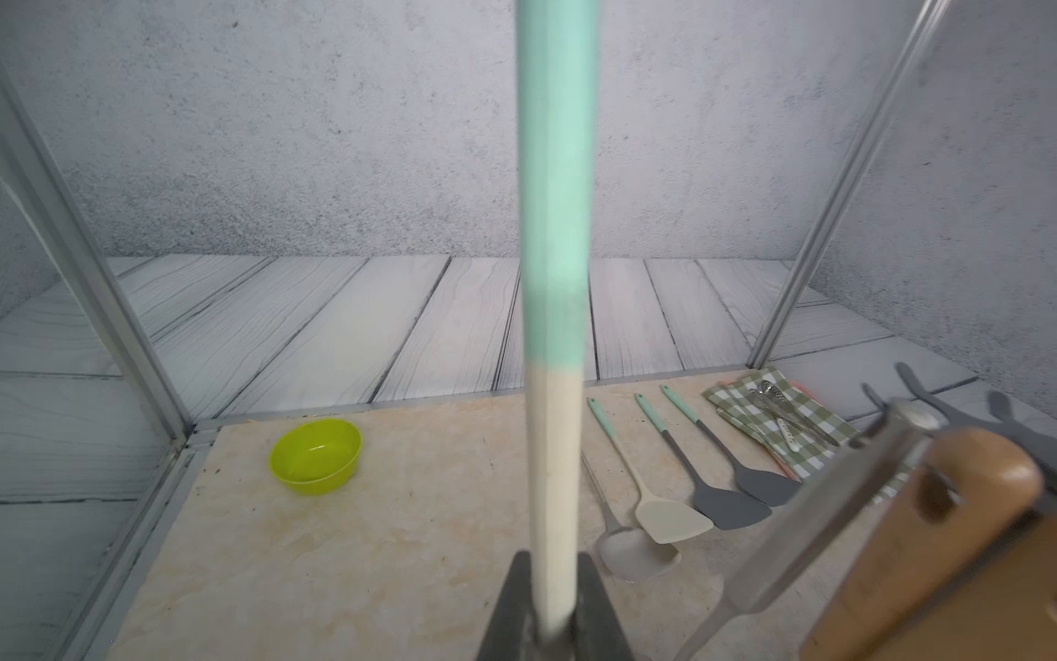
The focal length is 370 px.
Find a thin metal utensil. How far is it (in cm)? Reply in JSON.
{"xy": [636, 558], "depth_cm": 47.7}
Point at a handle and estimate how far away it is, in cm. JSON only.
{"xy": [669, 393], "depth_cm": 75.8}
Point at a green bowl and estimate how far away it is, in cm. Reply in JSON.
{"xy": [314, 458], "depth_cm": 53.2}
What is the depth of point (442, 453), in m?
0.573
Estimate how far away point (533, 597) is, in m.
0.072
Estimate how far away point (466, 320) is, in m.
0.644
